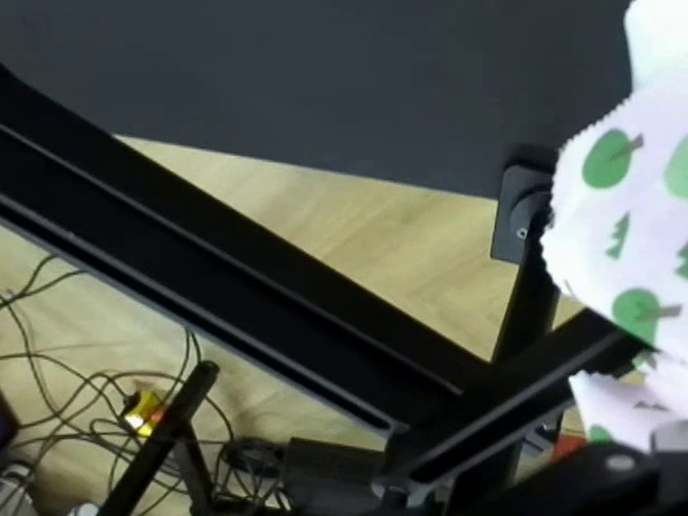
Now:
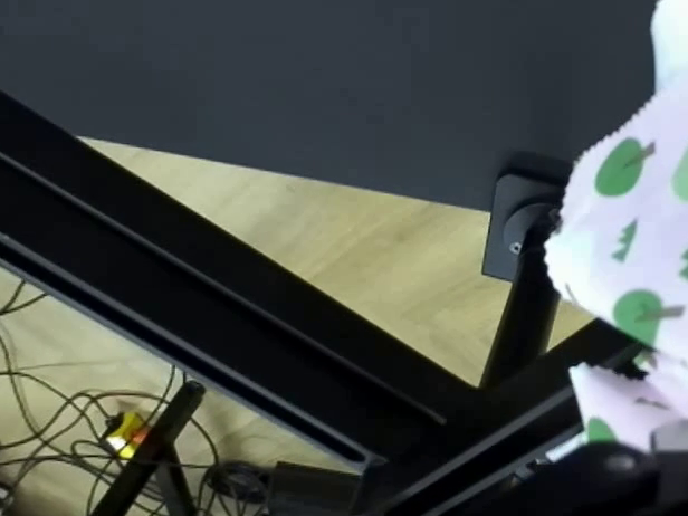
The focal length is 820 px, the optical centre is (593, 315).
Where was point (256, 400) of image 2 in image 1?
[282, 370]
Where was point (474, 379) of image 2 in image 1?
[484, 354]
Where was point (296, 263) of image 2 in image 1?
[306, 243]
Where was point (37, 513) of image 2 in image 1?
[57, 490]
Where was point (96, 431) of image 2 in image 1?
[114, 410]
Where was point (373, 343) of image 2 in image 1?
[391, 321]
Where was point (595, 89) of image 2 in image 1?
[591, 84]
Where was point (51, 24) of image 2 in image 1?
[85, 28]
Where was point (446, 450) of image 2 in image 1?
[459, 416]
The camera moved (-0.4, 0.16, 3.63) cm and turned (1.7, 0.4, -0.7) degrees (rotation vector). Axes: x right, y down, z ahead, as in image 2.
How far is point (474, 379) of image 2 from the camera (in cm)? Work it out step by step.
Match in image 1: (484, 354)
Lens distortion: small
Without the rotation = (484, 354) rotated by (-1.7, -0.4, 0.7) degrees = (477, 377)
Parallax in x = 477 - 474 = 3 px, too small to triangulate
Depth ~ 172.9 cm
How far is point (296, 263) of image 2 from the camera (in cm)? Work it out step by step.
Match in image 1: (306, 243)
Lens distortion: small
Without the rotation = (306, 243) rotated by (-1.7, -0.4, 0.7) degrees = (301, 264)
Parallax in x = 301 - 296 = 5 px, too small to triangulate
Depth ~ 158.0 cm
